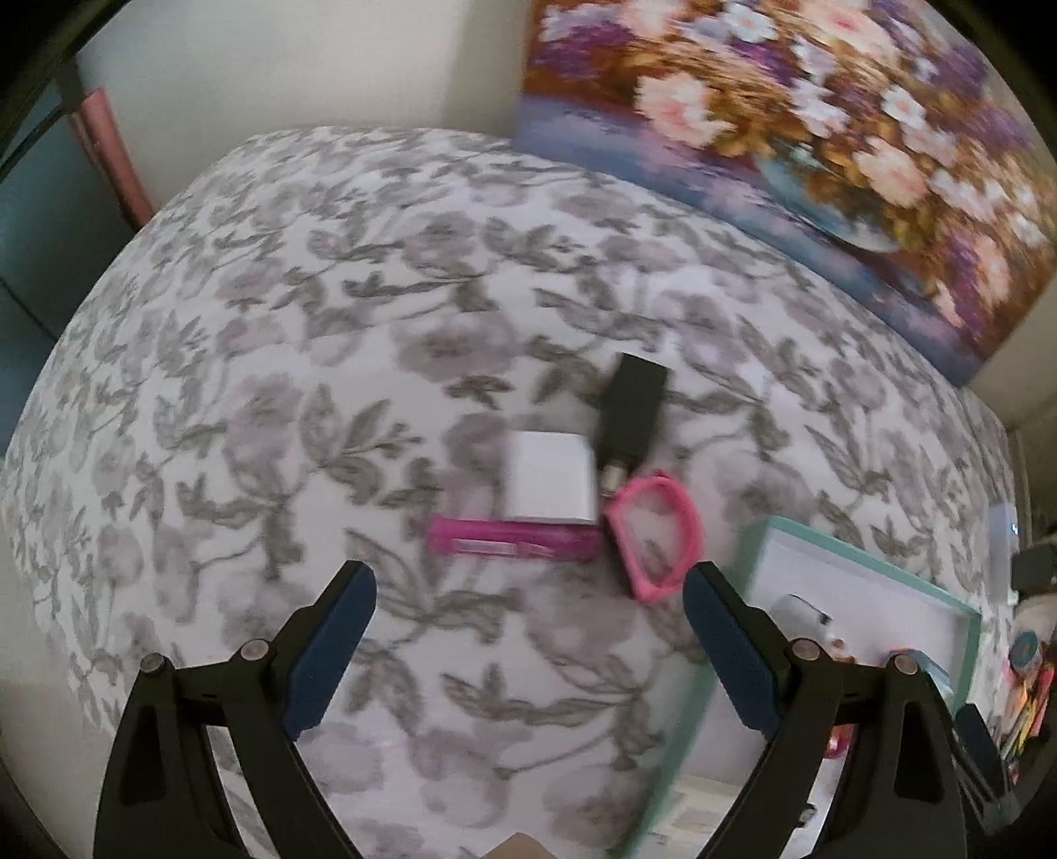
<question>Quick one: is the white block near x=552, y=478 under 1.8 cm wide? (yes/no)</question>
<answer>no</answer>
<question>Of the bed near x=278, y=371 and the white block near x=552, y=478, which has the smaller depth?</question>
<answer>the white block</answer>
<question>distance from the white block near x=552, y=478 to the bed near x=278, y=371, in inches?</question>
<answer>~7.6 in</answer>
